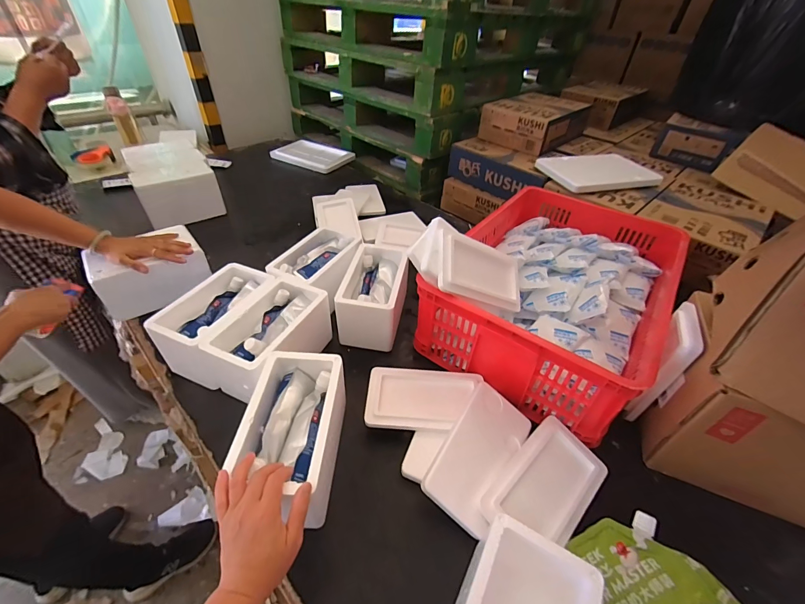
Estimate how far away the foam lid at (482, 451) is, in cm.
57.9
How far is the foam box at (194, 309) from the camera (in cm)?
73.2
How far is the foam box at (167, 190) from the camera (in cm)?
116.8
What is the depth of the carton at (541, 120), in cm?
137.4
